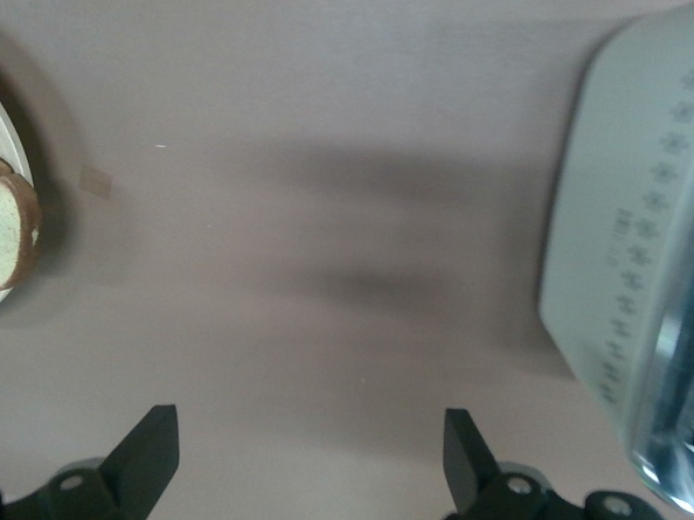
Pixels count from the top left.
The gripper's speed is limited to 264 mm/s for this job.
- When you look at this picture and think about how far things are from the camera, which would you say is nearer, the toaster @ (629, 265) or the point at (540, 195)?
- the toaster @ (629, 265)
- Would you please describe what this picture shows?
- Two dark gripper fingers reach over a pale surface, with sliced bread on a white plate at the left edge and a pale, rounded, shiny-edged object at the right.
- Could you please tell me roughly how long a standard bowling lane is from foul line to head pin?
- About 18 metres (60 feet).
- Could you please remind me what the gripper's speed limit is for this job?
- The gripper's speed limit is 264 mm/s.
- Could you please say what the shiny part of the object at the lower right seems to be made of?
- It seems to be made of polished metal.
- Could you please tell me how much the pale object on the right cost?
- Sorry, the photo can't tell me.
